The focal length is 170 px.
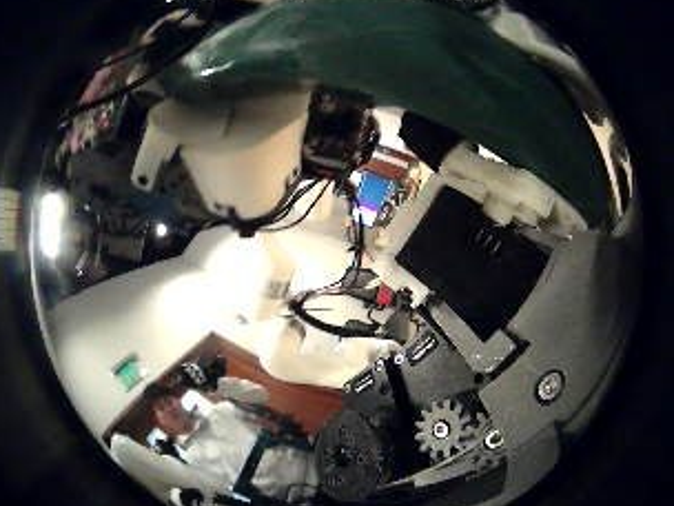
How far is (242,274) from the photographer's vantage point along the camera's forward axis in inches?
81.40

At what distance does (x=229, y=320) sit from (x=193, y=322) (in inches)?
15.30

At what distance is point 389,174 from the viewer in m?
3.759

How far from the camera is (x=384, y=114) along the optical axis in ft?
10.794

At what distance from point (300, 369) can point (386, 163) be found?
4.425 metres

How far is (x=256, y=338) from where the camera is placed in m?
1.486

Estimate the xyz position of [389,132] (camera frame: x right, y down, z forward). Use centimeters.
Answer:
(129.0, -295.9, 341.4)

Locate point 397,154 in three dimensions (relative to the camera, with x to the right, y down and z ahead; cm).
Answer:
(152.0, -243.7, 361.1)

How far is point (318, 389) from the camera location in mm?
1236

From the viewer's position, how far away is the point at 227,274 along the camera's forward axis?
2025 mm

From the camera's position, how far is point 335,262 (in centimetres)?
255.5

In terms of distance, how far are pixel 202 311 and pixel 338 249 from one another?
6.790ft

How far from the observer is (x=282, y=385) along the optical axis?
3.928ft

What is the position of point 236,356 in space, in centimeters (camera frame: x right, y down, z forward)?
(-91.8, 95.3, 123.5)

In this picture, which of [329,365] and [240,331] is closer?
[329,365]

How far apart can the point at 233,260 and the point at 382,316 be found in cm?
228.4

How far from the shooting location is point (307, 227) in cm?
281.9

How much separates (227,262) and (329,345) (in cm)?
176.8

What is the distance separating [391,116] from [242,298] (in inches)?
192.77
